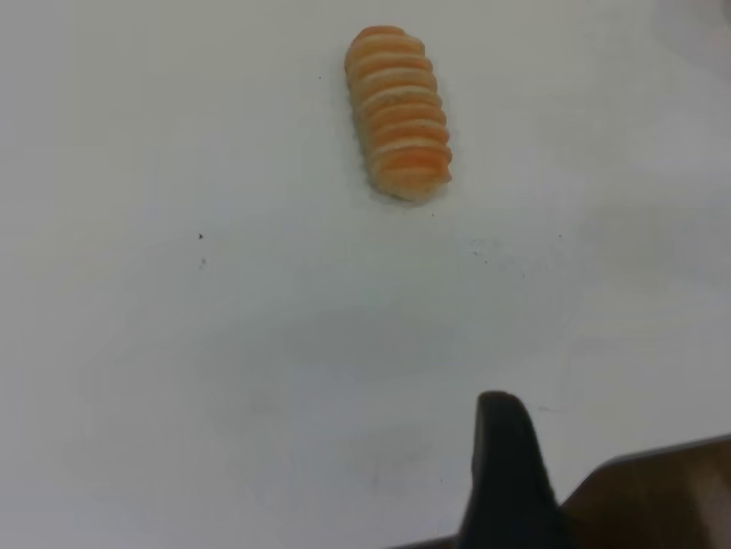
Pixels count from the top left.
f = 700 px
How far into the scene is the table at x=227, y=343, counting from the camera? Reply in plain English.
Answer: Close to 45.8 cm.
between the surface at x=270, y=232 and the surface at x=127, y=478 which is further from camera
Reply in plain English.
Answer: The surface at x=270, y=232.
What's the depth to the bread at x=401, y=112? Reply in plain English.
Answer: Looks like 48.2 cm.
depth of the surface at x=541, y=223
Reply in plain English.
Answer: Close to 48.6 cm.
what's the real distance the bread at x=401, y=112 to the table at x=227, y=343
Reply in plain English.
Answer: About 19.6 cm apart.
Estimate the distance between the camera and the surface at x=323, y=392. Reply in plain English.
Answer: It's 44.0 cm away.
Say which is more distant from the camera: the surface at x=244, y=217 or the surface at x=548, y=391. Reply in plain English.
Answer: The surface at x=244, y=217 is the more distant one.
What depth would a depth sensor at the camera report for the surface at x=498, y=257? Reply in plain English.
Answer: Around 47.7 cm.
